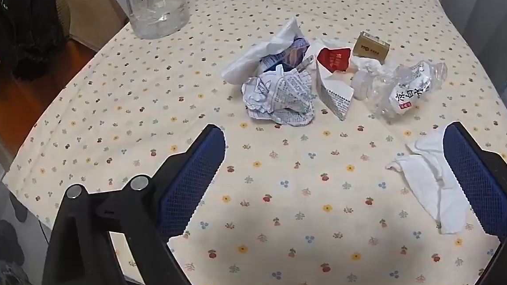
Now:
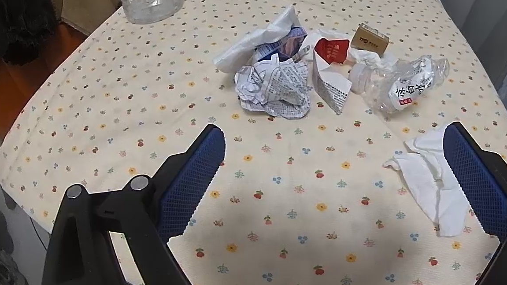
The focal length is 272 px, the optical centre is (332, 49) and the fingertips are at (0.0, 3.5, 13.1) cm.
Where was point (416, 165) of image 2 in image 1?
[417, 166]
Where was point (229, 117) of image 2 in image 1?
[237, 126]
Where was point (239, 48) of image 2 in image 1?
[245, 60]
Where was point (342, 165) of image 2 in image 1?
[346, 168]
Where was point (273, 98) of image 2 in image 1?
[278, 107]
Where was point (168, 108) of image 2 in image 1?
[179, 119]
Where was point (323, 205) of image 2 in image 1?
[329, 206]
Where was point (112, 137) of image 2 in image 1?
[126, 148]
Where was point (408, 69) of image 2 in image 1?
[408, 74]
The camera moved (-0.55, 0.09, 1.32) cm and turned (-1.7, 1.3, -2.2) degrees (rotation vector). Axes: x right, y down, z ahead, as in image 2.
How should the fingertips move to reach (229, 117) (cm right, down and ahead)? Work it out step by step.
In image 1: (237, 126)
Lens distortion: small
Without the rotation = (237, 126) rotated by (1.7, -1.3, 2.2) degrees = (228, 114)
Shift in y = 114 - 117 = -3 px, too small to triangulate
Estimated depth ≈ 25.9 cm
Right of the camera ≈ -10.6 cm
Down from the camera ≈ 6.9 cm
From the fingertips = (right, down, depth) - fingertips = (-10.6, 6.9, 25.9) - (0.0, 3.5, 13.1) = (-10.6, 3.4, 12.8) cm
Would closing now pinch that exact spot? no
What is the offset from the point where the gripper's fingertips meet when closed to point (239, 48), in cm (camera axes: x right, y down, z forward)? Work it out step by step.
In image 1: (245, 60)
Lens distortion: small
Without the rotation = (245, 60) rotated by (1.7, -1.3, 2.2) degrees = (238, 48)
Shift in x = 238 - 239 = -1 px, too small to triangulate
Estimated depth ≈ 25.3 cm
Right of the camera ≈ -9.0 cm
Down from the camera ≈ -0.1 cm
From the fingertips = (right, down, depth) - fingertips = (-9.0, -0.1, 25.3) - (0.0, 3.5, 13.1) = (-9.0, -3.6, 12.2) cm
Would closing now pinch that exact spot? no
